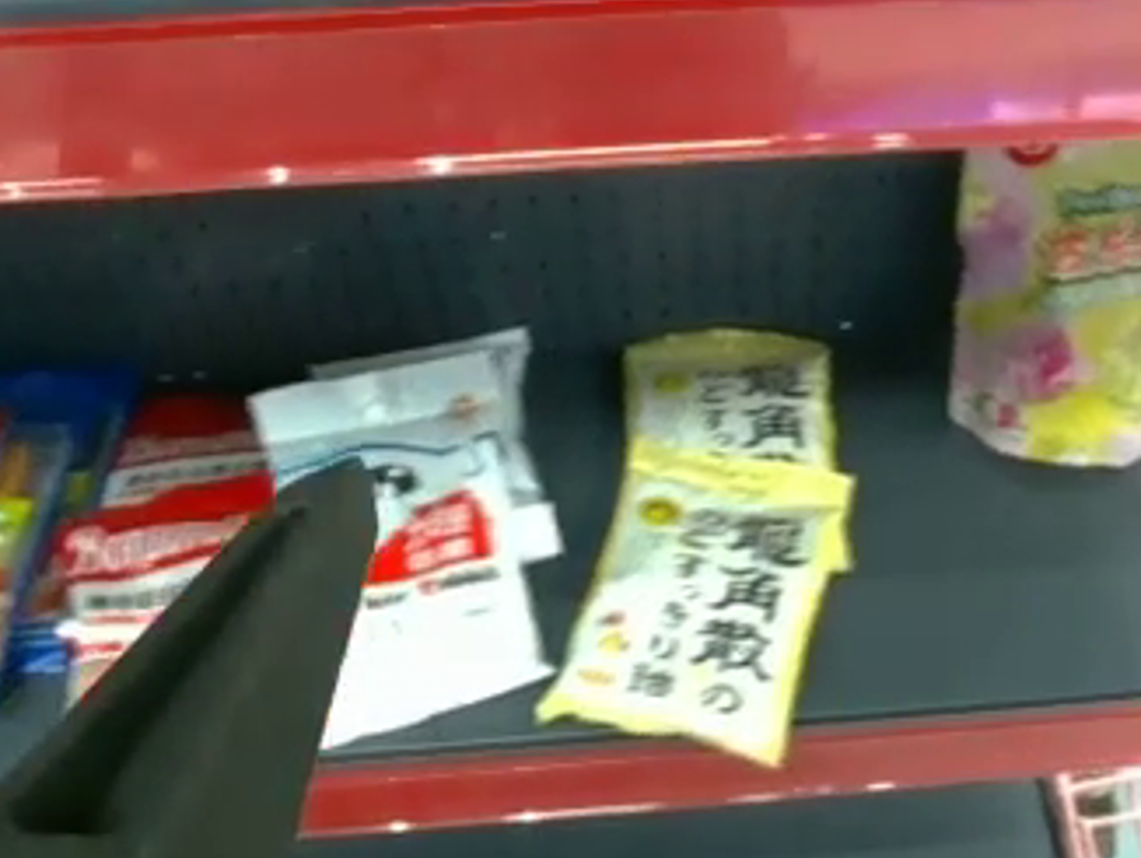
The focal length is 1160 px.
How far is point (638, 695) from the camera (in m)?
0.61
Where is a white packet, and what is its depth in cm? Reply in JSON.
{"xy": [449, 649], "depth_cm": 63.1}
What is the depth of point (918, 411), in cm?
75.7
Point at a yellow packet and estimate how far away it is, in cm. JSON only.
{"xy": [680, 667], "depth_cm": 62.0}
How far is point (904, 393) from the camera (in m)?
0.76
